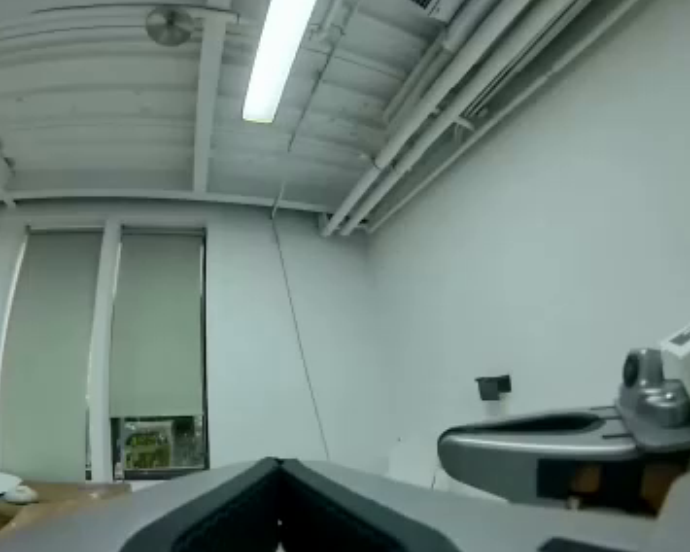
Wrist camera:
Q: Ranking the surface at x=224, y=383 and the surface at x=405, y=226 by distance from the camera, which comes out farther?
A: The surface at x=405, y=226.
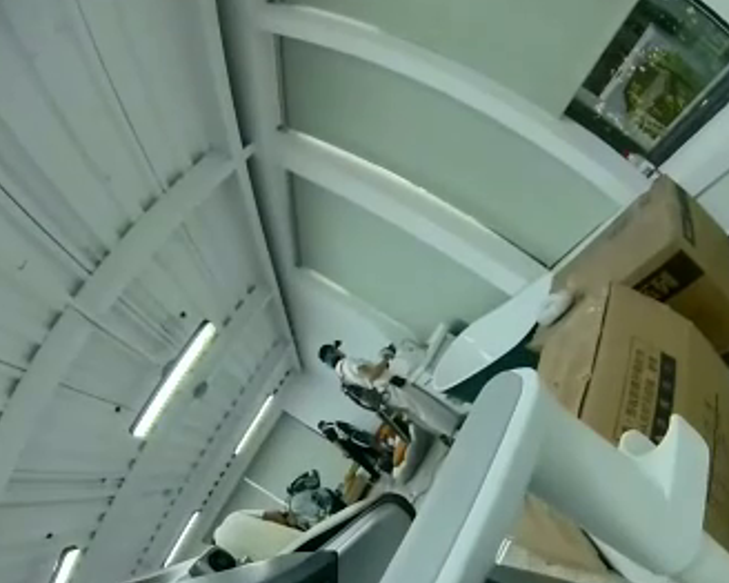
Q: Ranking the surface at x=407, y=314 and the surface at x=452, y=354 by distance from the camera, which comes out farther?
A: The surface at x=407, y=314.
